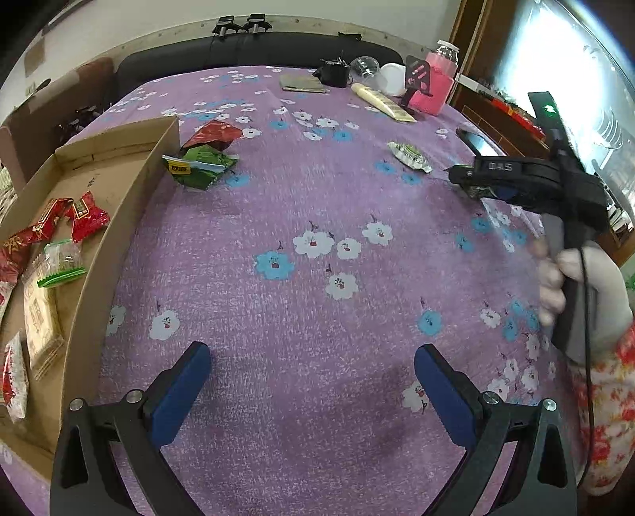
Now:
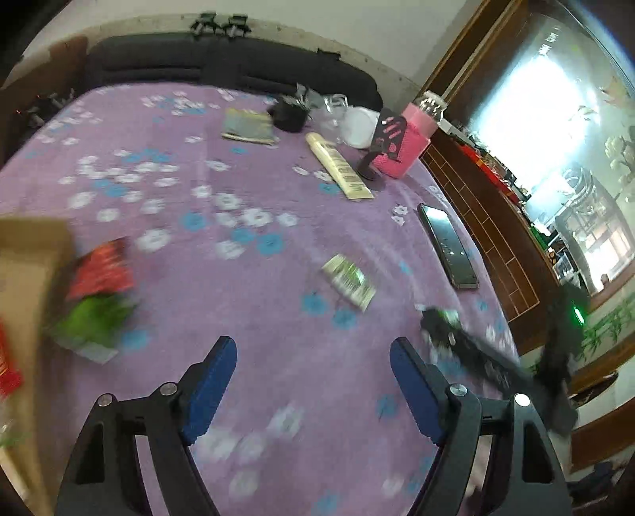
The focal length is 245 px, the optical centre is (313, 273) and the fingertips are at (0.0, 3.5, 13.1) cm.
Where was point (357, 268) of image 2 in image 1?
[413, 147]
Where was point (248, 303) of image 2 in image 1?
[332, 161]
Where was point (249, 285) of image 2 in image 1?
[330, 153]
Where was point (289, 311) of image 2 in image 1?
[365, 168]
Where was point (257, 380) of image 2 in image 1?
[348, 201]
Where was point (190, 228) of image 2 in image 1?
[276, 127]
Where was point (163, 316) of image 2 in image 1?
[262, 167]
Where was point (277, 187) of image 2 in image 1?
[338, 111]
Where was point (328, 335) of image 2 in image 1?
[401, 185]
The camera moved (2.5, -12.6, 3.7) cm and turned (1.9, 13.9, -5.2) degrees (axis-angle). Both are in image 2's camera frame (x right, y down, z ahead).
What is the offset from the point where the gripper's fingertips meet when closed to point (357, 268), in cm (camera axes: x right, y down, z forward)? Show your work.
In image 1: (413, 147)
Lens distortion: too large to triangulate
Depth ≈ 23.1 cm
Right of the camera = (x - centre x) · depth / focal length = (357 - 313) · 23.1 / 245 = 4.1 cm
Down from the camera = (y - centre y) · depth / focal length = (268 - 273) · 23.1 / 245 = -0.5 cm
From the fingertips = (right, down, depth) - fingertips = (4.1, -0.5, 23.1) - (0.0, 3.5, 13.1) = (4.1, -4.0, 10.0) cm
Between the fingers? no
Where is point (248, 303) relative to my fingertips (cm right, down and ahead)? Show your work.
In image 1: (332, 161)
Lens distortion: too large to triangulate
Depth ≈ 18.6 cm
Right of the camera ≈ -5.1 cm
Down from the camera ≈ 2.4 cm
From the fingertips = (right, down, depth) - fingertips = (-5.1, 2.4, 18.6) - (0.0, 3.5, 13.1) = (-5.1, -1.1, 5.5) cm
Between the fingers? no
